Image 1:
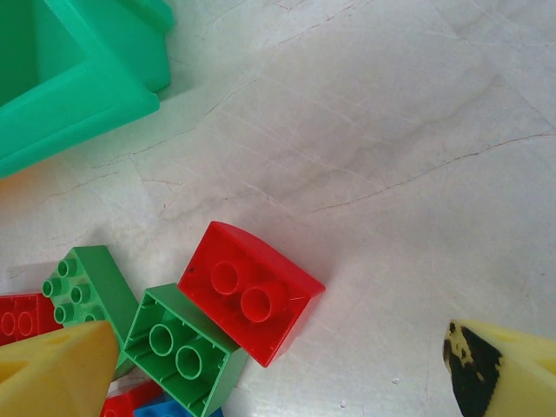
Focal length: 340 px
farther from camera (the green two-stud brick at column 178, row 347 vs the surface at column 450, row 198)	The green two-stud brick at column 178, row 347.
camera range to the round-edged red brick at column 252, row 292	13cm.
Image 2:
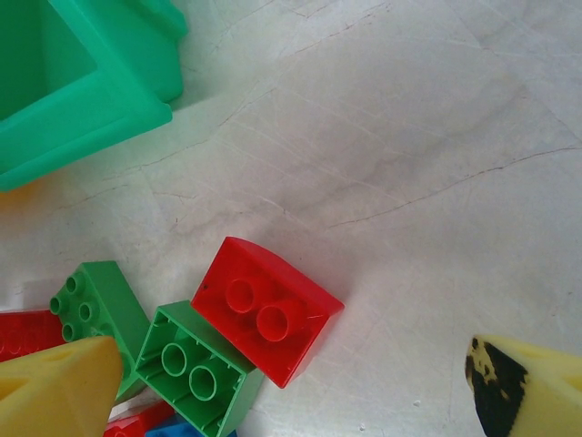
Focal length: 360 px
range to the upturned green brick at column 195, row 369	14cm.
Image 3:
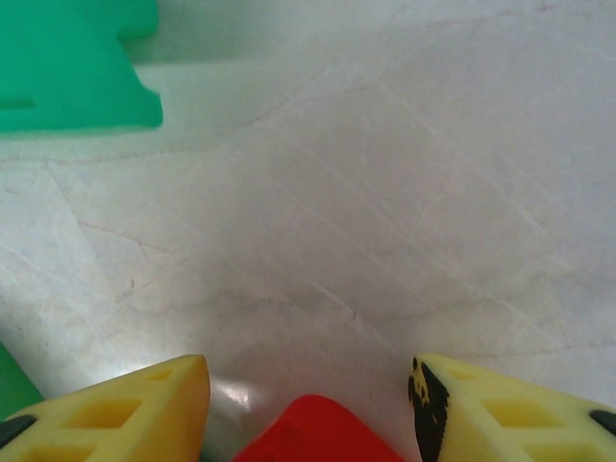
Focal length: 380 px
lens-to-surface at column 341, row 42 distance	8cm.
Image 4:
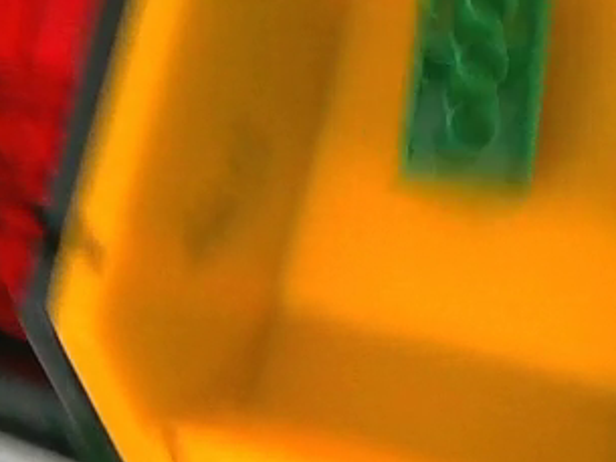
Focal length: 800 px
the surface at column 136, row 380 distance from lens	17cm.
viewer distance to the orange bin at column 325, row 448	18cm.
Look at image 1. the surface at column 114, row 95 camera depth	14cm.
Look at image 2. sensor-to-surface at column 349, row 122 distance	14cm.
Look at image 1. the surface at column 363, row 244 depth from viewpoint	13cm.
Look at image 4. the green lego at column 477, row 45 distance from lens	20cm.
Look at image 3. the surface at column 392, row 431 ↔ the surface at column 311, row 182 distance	7cm.
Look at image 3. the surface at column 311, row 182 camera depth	9cm.
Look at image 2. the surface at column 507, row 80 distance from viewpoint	12cm.
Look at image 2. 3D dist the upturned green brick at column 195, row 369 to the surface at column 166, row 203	8cm.
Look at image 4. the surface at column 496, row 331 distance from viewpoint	20cm.
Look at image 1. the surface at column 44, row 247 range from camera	21cm.
